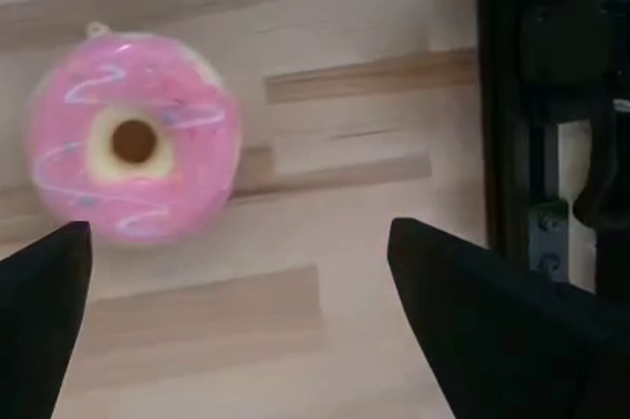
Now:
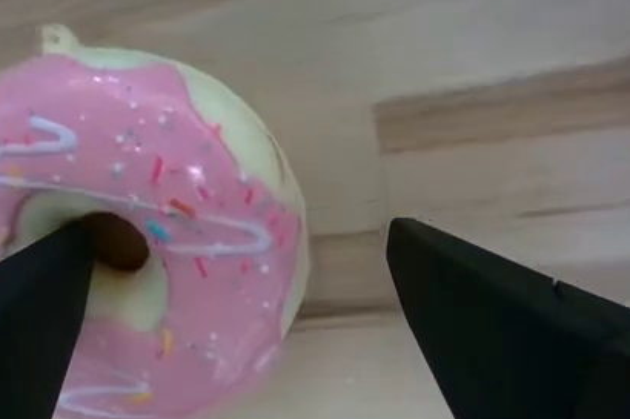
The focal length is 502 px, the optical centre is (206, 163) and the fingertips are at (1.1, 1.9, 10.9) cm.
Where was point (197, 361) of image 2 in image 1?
[192, 187]
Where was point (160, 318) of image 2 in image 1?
[170, 167]
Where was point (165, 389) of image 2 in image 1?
[177, 208]
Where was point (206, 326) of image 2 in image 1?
[196, 165]
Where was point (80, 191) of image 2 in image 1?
[127, 101]
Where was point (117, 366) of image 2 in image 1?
[150, 199]
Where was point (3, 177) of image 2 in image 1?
[85, 98]
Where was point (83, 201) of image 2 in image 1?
[126, 110]
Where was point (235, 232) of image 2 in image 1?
[207, 112]
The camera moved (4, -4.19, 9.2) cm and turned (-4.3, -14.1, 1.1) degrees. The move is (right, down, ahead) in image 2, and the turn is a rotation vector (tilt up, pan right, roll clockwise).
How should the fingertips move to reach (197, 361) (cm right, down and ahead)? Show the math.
Match in image 1: (192, 187)
Lens distortion: small
Corrected for the turn = (192, 187) rotated by (4.3, 14.1, -1.1) degrees = (317, 148)
Disparity in y = 148 - 361 = -213 px
Pixels from centre = 148 - 163 = -15 px
Depth = (focal length × move down - pixels from centre × move ahead) / disparity = (502 × (-4.19) - (-15) × 9.2) / (-213) = (-2103.38 - (-138)) / (-213) = -1965.38 / (-213) = 9.2 cm
Right of the camera = (x - centre x) × depth / focal length = (197 - 206) × 9.2 / 502 = -0.2 cm
Down from the camera = (y - centre y) × depth / focal length = (361 - 163) × 9.2 / 502 = 3.6 cm
From the fingertips = (right, down, depth) - fingertips = (-0.2, 3.6, 9.2) - (1.1, 1.9, 10.9) = (-1.3, 1.7, -1.7) cm
Between the fingers? maybe
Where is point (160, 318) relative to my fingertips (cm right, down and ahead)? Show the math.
Match in image 1: (170, 167)
Lens distortion: small
Corrected for the turn = (170, 167) rotated by (4.3, 14.1, -1.1) degrees = (294, 128)
Disparity in y = 128 - 318 = -190 px
Pixels from centre = 128 - 163 = -35 px
Depth = (focal length × move down - pixels from centre × move ahead) / disparity = (502 × (-4.19) - (-35) × 9.2) / (-190) = (-2103.38 - (-322)) / (-190) = -1781.38 / (-190) = 9.4 cm
Right of the camera = (x - centre x) × depth / focal length = (160 - 206) × 9.4 / 502 = -0.9 cm
Down from the camera = (y - centre y) × depth / focal length = (318 - 163) × 9.4 / 502 = 2.9 cm
From the fingertips = (right, down, depth) - fingertips = (-0.9, 2.9, 9.4) - (1.1, 1.9, 10.9) = (-2.0, 1.0, -1.5) cm
Between the fingers? yes
